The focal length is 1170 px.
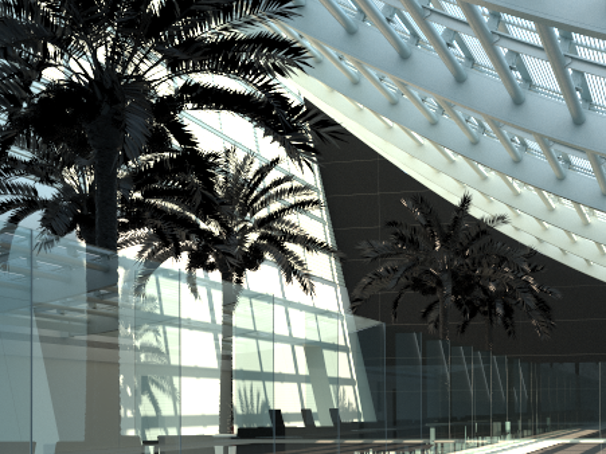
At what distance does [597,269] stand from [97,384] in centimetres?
3254

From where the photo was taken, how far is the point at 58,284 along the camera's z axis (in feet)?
32.6

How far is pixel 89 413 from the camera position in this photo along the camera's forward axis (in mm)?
10260

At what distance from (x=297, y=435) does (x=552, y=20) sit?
6.76 meters

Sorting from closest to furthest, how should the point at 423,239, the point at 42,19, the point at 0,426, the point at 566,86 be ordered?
the point at 0,426, the point at 42,19, the point at 566,86, the point at 423,239

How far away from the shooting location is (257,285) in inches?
1354

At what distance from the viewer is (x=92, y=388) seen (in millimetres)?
10333

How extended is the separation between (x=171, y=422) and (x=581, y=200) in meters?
13.4

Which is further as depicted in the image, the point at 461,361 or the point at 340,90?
the point at 461,361

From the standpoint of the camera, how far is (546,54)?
47.8 feet

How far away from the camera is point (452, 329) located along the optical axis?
42455 mm

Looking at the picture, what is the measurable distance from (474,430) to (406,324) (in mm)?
14901

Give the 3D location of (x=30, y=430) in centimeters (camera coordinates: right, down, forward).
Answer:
(-216, 162, 934)

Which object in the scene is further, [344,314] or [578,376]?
[578,376]

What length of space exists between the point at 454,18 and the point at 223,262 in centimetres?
1128

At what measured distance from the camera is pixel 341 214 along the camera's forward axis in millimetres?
44442

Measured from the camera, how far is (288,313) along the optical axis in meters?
15.4

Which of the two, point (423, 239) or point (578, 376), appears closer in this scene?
point (423, 239)

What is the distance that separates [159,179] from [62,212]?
166cm

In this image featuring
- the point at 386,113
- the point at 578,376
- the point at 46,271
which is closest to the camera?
the point at 46,271

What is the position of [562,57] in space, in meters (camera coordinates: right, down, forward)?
(3.11, -2.02, 14.16)

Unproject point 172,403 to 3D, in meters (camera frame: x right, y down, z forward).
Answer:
(-1.32, 1.80, 11.88)

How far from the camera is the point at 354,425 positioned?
1811cm
